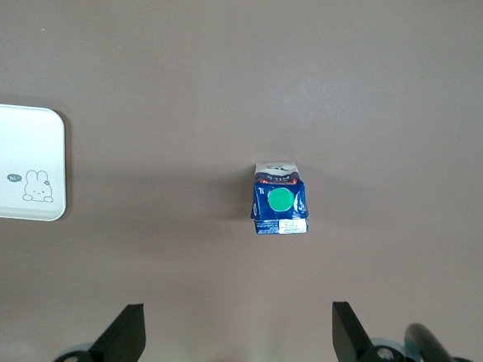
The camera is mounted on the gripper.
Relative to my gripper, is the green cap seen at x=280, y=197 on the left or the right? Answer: right
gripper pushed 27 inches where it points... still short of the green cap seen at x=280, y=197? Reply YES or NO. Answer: NO.
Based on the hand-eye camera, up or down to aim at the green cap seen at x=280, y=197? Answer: up
